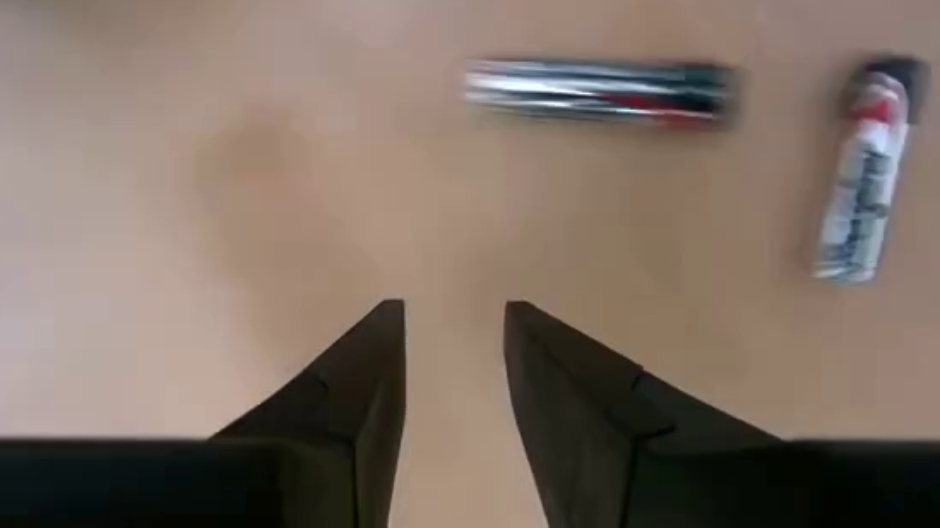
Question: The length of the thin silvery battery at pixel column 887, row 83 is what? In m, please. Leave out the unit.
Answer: 0.044

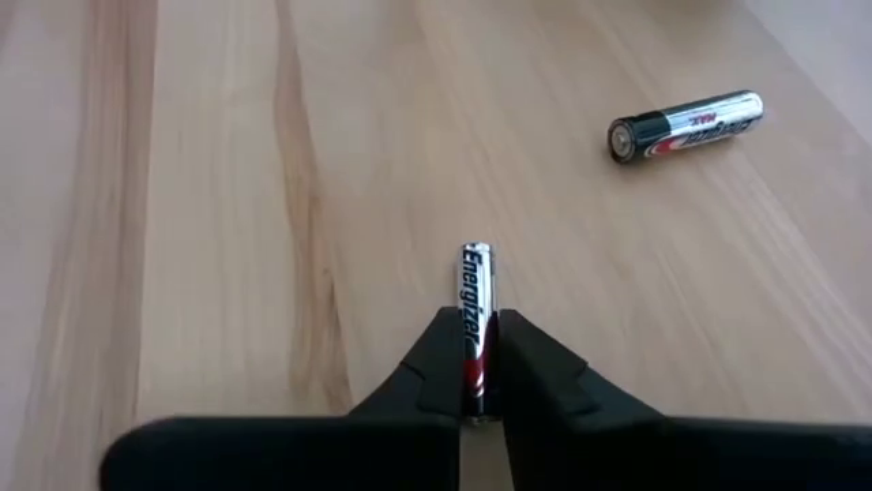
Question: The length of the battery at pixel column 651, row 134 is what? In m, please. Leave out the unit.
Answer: 0.048

